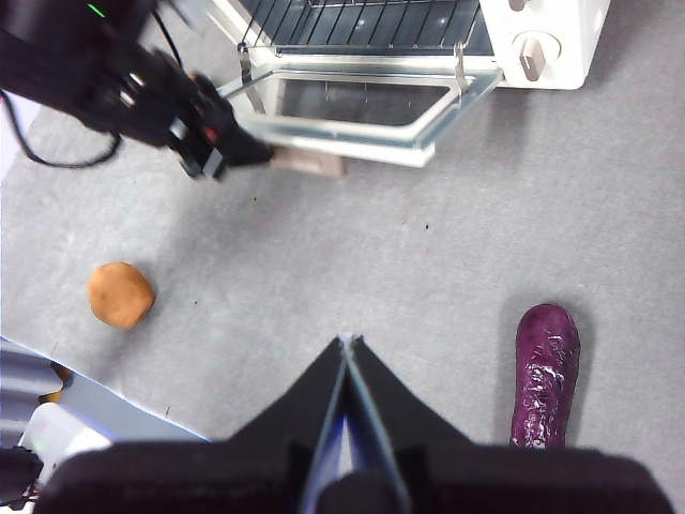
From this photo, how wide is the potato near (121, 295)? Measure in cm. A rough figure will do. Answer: It measures about 8 centimeters.
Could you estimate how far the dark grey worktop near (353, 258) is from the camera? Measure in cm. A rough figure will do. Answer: It's roughly 48 centimeters from the lens.
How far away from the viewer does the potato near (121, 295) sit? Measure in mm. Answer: 537 millimeters.
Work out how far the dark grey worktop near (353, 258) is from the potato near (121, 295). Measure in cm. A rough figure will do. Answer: Estimated: 27 centimeters.
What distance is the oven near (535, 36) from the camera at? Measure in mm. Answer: Approximately 366 millimeters.
